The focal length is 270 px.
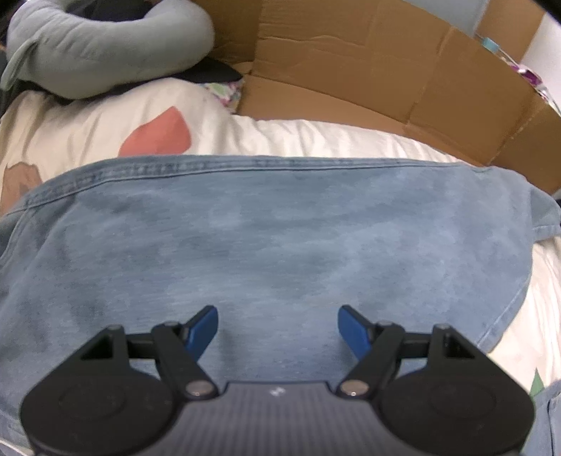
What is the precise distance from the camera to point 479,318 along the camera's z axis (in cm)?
18.7

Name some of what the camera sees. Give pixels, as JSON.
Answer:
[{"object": "jeans", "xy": [280, 229]}, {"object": "white bedding", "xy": [315, 136]}]

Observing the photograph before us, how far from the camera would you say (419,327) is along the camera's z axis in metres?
0.181

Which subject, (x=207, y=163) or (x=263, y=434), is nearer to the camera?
(x=263, y=434)

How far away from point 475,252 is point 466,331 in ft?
0.303

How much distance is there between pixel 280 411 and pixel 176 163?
0.194 meters

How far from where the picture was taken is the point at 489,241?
237 mm

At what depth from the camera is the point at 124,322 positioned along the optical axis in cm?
14.6

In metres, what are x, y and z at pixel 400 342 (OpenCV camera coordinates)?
(0.041, 0.038, 0.077)

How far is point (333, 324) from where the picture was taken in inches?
6.87

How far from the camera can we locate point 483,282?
209mm

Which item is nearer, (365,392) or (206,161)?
(365,392)

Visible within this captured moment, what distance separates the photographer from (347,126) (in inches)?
12.07

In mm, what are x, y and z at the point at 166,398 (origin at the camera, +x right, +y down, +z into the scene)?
(-26, 39, 48)

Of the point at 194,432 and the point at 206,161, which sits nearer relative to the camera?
the point at 194,432

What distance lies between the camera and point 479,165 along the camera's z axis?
0.371 m

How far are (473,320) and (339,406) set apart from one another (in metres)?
0.220

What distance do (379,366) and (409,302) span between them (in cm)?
15.1
